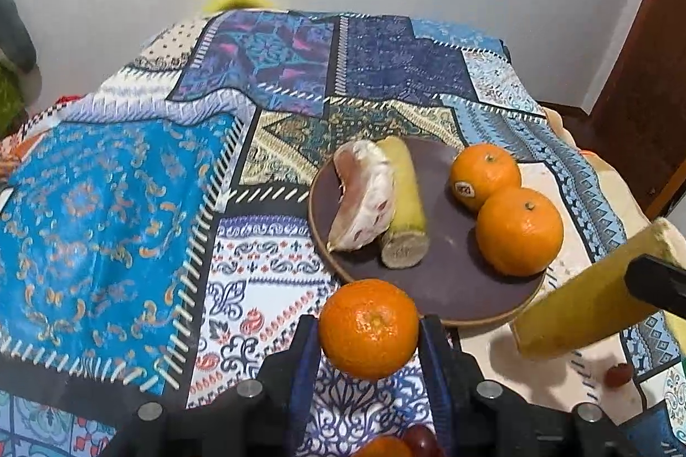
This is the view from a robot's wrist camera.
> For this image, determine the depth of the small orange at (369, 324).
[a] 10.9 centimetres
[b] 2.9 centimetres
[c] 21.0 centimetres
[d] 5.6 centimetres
[a]
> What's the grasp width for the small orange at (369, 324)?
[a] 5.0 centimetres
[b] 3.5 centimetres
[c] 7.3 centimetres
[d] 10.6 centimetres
[b]
